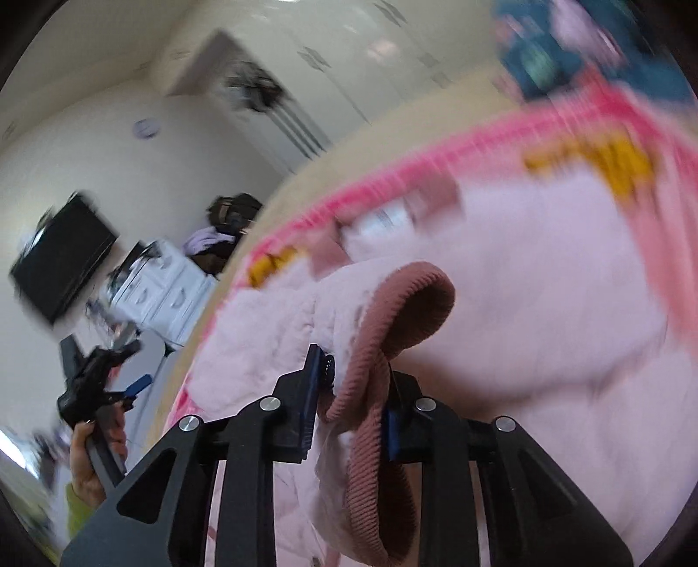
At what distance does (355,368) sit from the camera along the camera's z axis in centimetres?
8.7

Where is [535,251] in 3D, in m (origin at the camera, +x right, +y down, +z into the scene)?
(0.144, -0.026, 0.167)

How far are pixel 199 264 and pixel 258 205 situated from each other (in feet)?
2.780

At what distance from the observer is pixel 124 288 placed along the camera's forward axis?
1.099 m

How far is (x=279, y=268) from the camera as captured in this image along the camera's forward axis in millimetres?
575

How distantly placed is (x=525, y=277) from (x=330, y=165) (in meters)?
1.058

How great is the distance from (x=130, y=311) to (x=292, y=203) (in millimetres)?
1074

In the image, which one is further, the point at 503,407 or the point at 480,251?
the point at 480,251

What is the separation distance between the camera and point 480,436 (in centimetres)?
6.6

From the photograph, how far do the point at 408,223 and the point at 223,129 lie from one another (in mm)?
3223

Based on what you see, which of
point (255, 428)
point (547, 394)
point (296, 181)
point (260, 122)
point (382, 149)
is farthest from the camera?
point (260, 122)

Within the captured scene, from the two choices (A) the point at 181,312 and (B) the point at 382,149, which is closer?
(B) the point at 382,149

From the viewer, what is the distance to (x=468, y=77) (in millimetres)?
933

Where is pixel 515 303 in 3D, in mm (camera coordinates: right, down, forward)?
(114, 12, 156)

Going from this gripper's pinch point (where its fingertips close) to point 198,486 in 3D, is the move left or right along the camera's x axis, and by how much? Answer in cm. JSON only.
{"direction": "left", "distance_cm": 4.2}

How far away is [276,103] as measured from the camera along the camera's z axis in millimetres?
2498

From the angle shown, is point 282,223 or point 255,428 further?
point 282,223

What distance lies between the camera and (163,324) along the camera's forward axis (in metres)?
1.244

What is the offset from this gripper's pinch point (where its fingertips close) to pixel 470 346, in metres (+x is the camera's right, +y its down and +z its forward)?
(0.078, 0.002, 0.029)

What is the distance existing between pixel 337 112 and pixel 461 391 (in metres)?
2.523

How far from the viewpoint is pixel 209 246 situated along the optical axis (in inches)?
63.38

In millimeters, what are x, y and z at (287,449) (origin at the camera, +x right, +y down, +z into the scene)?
(-17, 47, 66)

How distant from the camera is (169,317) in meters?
1.287

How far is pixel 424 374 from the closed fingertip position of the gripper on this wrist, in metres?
0.066

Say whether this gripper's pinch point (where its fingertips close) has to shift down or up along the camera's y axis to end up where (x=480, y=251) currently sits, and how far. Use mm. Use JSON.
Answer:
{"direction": "up", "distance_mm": 65}

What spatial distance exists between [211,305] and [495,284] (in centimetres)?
83.3

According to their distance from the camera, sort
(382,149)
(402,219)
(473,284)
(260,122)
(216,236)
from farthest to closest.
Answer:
(260,122), (216,236), (382,149), (402,219), (473,284)
